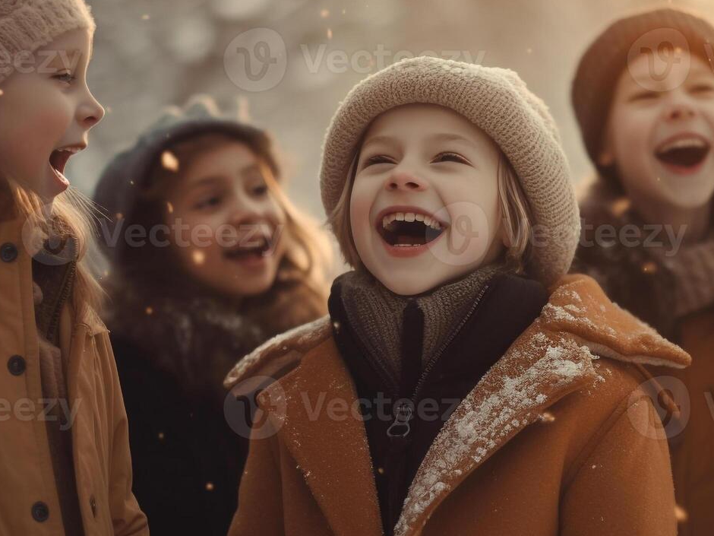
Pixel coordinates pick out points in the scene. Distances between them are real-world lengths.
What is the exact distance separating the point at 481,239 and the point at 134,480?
4.96 feet

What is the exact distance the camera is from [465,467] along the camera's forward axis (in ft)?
5.76

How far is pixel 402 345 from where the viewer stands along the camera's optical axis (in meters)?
2.02

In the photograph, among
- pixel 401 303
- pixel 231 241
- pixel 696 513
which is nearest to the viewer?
pixel 401 303

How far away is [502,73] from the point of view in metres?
2.19

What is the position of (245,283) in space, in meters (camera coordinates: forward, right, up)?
(3.28, -0.42, -0.06)

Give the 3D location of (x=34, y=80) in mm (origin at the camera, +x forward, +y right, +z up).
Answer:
(2038, -747, 436)

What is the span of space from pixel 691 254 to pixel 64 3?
2.02 metres

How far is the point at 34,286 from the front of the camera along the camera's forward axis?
2.15 meters

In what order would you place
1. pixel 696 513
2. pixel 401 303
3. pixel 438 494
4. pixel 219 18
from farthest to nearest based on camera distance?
1. pixel 219 18
2. pixel 696 513
3. pixel 401 303
4. pixel 438 494

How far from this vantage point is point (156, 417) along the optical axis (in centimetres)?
296

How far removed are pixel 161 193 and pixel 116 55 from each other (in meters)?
3.04

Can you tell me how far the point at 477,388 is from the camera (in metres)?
1.87

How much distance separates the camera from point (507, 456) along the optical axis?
1841 millimetres

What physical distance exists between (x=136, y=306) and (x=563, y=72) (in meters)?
5.18

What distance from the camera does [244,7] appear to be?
21.1 ft

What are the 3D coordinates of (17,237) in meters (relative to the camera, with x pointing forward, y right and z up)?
(2.04, -0.79, 0.07)

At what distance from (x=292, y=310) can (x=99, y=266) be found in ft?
2.45

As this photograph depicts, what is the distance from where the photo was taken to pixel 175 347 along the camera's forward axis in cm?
306

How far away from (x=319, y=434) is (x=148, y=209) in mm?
1622

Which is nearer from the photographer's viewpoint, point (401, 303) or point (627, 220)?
point (401, 303)

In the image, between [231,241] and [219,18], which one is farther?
[219,18]

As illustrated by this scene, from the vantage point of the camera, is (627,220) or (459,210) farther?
(627,220)
